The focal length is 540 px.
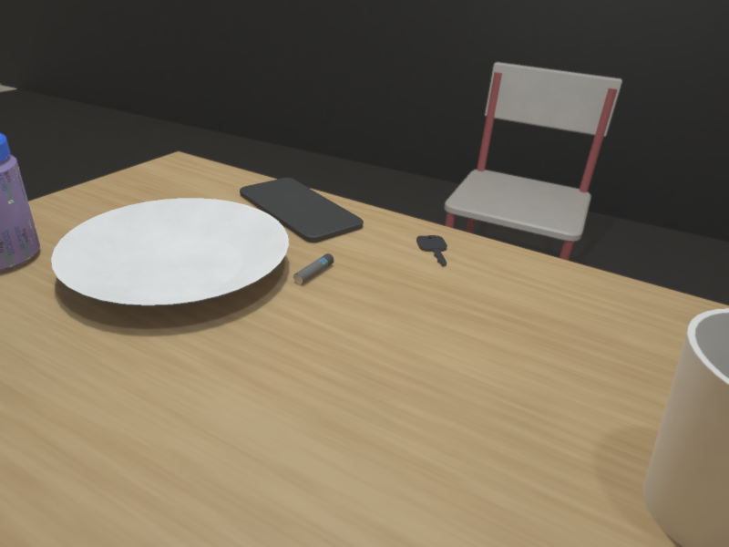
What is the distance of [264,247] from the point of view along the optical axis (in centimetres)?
46.7

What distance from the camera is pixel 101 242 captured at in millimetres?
458

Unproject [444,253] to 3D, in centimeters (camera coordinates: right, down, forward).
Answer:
(7.5, -1.9, 50.7)

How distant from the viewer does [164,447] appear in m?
0.294

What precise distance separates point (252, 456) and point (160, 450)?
0.050 m

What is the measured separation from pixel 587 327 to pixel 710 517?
18.7 centimetres

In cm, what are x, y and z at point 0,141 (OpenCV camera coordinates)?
(-27.4, -9.9, 40.3)

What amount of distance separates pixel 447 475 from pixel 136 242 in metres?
0.340

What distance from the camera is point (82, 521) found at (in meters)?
0.254

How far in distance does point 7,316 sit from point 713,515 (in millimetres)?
444

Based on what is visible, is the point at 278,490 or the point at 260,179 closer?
the point at 278,490

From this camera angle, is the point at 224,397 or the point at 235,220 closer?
the point at 224,397

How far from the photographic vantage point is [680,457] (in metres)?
0.248

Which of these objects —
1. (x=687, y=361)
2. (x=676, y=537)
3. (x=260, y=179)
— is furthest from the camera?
(x=260, y=179)

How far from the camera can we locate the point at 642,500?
0.931 ft

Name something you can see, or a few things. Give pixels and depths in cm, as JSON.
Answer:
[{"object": "phone", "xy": [302, 210], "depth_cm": 55.2}, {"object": "key", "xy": [433, 246], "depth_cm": 51.0}, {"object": "battery", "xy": [313, 269], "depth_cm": 45.0}, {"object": "plate", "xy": [169, 251], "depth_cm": 47.1}]

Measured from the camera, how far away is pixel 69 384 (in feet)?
1.084

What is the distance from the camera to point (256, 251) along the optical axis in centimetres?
46.9
